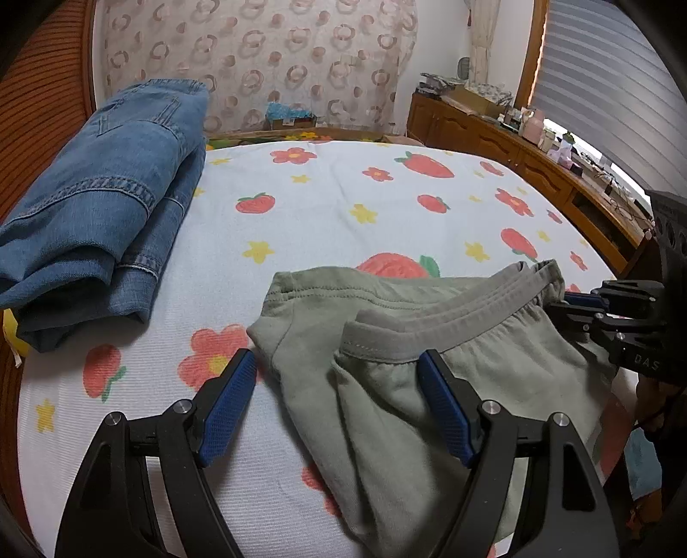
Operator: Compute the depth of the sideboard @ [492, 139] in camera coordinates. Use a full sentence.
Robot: The estimated depth of the sideboard @ [492, 139] from the camera is 121.6 centimeters.
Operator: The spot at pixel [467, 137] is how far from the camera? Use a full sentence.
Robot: Seen from the camera, the spot at pixel [467, 137] lies at a depth of 138.8 centimeters.
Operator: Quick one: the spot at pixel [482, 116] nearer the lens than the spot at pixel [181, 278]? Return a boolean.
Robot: false
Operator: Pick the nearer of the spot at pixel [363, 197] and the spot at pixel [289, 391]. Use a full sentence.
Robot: Comparing how far the spot at pixel [363, 197] and the spot at pixel [289, 391] are from the camera, the nearer is the spot at pixel [289, 391].
